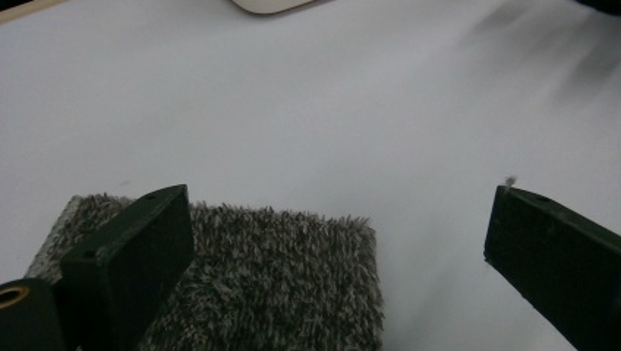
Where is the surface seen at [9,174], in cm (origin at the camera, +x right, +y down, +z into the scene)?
(-17.7, -0.1, 18.5)

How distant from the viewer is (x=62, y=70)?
0.810 ft

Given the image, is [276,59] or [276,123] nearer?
[276,123]

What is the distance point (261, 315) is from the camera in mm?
117

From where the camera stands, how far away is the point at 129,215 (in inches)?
2.91

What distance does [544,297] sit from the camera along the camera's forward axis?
0.252 feet

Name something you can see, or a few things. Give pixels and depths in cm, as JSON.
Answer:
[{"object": "cloth", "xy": [279, 278], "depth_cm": 12.5}]

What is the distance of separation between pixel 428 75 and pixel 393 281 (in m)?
0.156

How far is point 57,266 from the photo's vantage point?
112mm

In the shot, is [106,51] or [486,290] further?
[106,51]

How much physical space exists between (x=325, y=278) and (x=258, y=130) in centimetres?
10.8

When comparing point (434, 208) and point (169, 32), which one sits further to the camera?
point (169, 32)

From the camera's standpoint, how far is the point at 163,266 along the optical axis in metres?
0.076

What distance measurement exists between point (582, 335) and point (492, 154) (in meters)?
0.132

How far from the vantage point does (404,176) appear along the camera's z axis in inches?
6.89

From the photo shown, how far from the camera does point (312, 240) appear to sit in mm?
134

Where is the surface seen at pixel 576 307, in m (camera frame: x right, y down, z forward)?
(0.058, 0.029, 0.069)

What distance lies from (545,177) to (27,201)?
0.933ft
